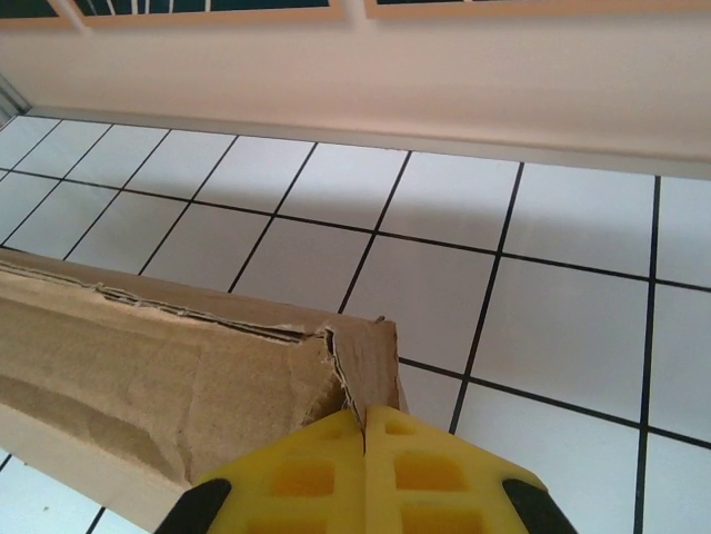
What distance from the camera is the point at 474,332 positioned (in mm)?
296

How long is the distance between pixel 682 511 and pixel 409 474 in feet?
0.77

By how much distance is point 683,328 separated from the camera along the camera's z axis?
268 mm

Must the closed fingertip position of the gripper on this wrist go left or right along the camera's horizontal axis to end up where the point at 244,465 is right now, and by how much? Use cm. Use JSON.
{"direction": "left", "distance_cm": 1.9}

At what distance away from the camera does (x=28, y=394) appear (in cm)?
14.3

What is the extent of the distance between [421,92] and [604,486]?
0.33 meters

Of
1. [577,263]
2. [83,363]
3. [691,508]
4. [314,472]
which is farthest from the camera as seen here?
[577,263]

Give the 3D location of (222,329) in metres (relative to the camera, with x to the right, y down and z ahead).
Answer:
(-0.037, 0.016, 0.122)

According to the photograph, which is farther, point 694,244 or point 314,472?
point 694,244

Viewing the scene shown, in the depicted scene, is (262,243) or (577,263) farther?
(262,243)

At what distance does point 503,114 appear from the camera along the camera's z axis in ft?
1.25

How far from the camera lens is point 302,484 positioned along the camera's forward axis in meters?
0.07

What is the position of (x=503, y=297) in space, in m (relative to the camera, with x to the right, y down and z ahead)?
(0.104, 0.018, 0.306)

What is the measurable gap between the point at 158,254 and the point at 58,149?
28.0 cm

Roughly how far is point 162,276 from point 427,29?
30.6 centimetres

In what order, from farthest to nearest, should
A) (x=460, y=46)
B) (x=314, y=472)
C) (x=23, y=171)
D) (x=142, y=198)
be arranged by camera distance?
1. (x=23, y=171)
2. (x=142, y=198)
3. (x=460, y=46)
4. (x=314, y=472)

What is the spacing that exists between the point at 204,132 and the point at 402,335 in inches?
13.69

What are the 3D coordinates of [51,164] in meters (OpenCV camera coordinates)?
(-0.376, -0.133, 0.538)

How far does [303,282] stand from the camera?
1.153ft

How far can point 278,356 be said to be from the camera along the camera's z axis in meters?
0.11

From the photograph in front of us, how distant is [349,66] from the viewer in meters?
0.40

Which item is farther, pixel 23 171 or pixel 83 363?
pixel 23 171

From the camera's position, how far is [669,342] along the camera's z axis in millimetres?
265

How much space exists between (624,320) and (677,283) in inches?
1.79

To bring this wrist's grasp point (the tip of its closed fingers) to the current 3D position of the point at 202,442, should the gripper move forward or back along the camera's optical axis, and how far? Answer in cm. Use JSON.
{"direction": "forward", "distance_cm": 2.2}

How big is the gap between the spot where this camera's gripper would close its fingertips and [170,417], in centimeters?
6.1

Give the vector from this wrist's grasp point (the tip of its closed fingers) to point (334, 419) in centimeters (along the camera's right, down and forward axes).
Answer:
(-0.6, -0.6, -0.9)
